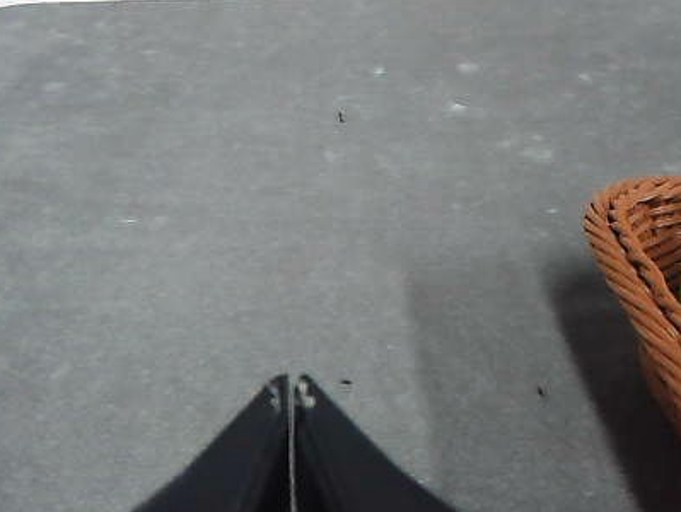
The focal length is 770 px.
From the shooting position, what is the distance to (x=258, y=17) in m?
0.678

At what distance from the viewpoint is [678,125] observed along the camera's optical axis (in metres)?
0.488

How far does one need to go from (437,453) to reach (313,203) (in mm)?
176

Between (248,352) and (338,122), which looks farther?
(338,122)

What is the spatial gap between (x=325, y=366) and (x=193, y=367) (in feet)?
0.173

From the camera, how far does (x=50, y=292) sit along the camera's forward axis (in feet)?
1.147

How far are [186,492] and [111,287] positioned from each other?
0.906ft

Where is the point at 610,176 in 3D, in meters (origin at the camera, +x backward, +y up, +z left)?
(-0.435, 0.044, -0.147)

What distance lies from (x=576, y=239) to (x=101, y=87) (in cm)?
35.2

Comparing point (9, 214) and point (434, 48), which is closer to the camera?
point (9, 214)

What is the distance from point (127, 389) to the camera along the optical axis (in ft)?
0.978

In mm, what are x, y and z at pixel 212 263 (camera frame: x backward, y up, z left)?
(-367, -4, 61)

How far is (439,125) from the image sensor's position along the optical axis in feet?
1.615

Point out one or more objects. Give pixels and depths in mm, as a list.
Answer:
- basket (663, 314): 238 mm

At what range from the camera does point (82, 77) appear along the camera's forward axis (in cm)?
56.9

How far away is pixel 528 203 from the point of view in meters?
0.411

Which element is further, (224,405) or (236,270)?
(236,270)

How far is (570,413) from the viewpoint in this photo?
0.290 m
